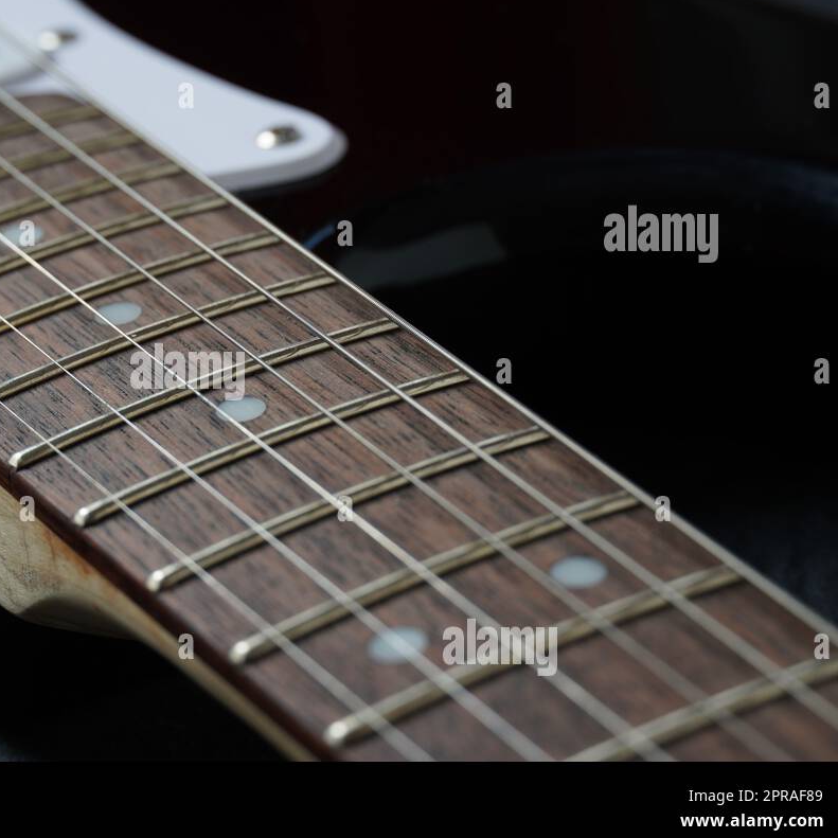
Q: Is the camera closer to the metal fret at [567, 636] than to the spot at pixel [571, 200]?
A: Yes.
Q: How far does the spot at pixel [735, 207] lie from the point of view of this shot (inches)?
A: I'd estimate 14.2in.
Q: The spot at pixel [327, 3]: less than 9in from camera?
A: No.
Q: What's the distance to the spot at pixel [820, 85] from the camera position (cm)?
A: Close to 41.7cm.
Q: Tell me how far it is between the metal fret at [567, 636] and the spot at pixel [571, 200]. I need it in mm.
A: My estimate is 123mm.
